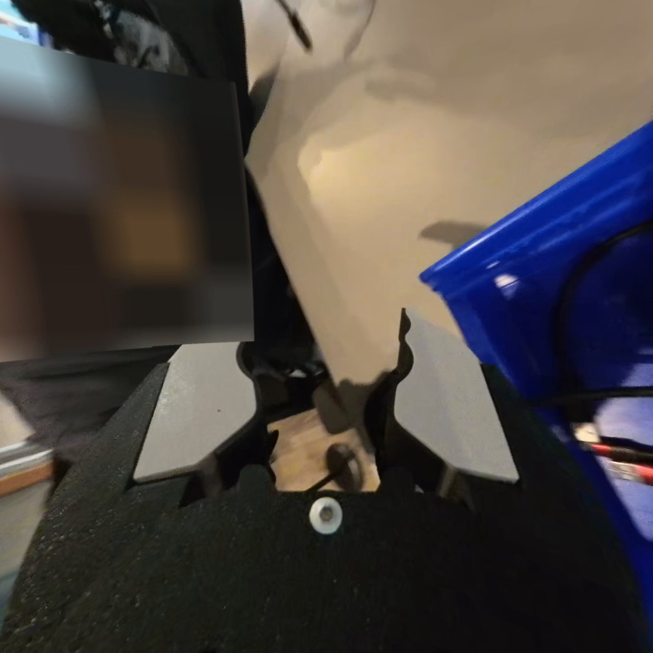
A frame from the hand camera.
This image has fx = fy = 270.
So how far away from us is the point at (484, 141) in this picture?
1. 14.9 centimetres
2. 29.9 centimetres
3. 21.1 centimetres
3
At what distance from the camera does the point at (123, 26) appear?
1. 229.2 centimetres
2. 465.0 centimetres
1
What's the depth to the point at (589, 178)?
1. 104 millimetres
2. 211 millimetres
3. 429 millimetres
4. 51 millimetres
1
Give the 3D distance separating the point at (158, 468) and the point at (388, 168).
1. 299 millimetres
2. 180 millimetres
1
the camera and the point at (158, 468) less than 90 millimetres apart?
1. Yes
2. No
1
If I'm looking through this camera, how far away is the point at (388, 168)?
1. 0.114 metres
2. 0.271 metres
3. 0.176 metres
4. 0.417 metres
2
